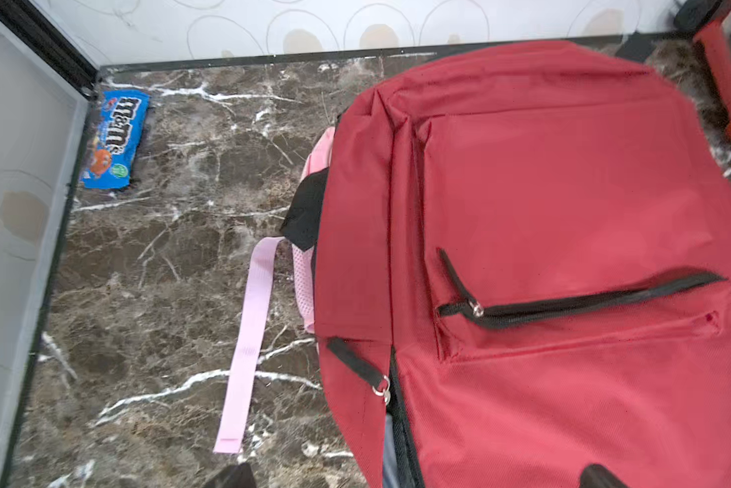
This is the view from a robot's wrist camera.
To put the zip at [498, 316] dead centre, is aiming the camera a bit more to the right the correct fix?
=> Yes
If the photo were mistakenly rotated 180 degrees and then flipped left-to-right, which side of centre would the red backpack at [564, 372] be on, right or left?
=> Right
